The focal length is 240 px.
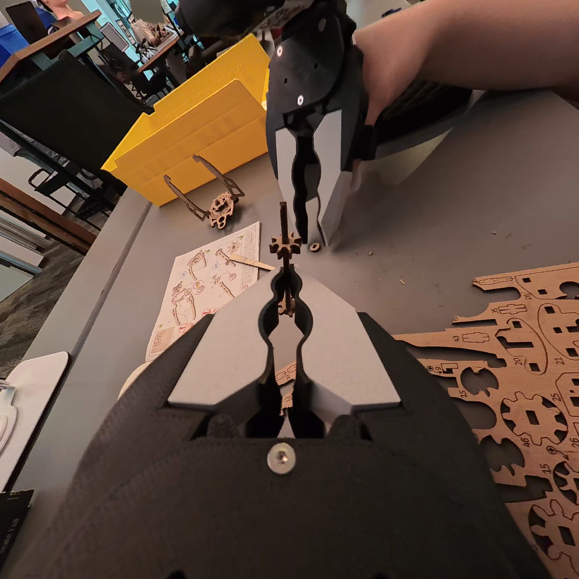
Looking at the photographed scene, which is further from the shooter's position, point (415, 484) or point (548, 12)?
point (548, 12)

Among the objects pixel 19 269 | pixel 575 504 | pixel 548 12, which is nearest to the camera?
pixel 575 504

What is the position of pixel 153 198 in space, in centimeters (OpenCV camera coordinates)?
(-26.1, -17.5, 46.7)

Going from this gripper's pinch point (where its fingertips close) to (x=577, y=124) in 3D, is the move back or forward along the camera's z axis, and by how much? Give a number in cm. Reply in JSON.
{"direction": "forward", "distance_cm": 3.3}

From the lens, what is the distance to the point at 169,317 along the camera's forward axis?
28.7cm

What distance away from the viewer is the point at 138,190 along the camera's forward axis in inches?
17.62

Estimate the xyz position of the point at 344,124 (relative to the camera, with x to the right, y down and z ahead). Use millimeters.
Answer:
(39, -118, 174)

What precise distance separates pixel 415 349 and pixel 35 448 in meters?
0.415

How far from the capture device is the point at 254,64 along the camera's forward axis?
0.447 meters

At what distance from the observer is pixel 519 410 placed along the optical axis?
12.1 cm

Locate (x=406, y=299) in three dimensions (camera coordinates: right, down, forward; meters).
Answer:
(0.085, 0.008, 0.176)

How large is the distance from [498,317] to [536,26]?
0.754ft

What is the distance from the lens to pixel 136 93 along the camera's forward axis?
12.115ft

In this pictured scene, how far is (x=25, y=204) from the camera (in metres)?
2.101

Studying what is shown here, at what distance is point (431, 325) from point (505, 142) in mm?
180

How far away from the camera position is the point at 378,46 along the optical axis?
18.4 cm

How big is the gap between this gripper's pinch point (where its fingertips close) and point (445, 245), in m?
0.125

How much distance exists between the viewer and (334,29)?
15.8 cm

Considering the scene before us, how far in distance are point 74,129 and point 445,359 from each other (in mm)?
1116

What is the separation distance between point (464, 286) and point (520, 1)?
21.9 cm

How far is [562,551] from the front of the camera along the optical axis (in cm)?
9.6

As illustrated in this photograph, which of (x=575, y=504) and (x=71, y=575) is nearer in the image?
(x=71, y=575)

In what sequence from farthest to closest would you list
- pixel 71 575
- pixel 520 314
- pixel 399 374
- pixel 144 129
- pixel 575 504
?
1. pixel 144 129
2. pixel 520 314
3. pixel 575 504
4. pixel 399 374
5. pixel 71 575

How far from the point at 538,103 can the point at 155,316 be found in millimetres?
442

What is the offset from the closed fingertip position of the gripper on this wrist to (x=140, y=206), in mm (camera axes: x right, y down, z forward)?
(-329, -170, 387)

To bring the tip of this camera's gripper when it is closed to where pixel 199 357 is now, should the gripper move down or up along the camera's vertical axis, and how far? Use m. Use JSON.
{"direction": "down", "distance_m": 0.036}

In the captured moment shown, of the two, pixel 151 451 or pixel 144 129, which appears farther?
pixel 144 129
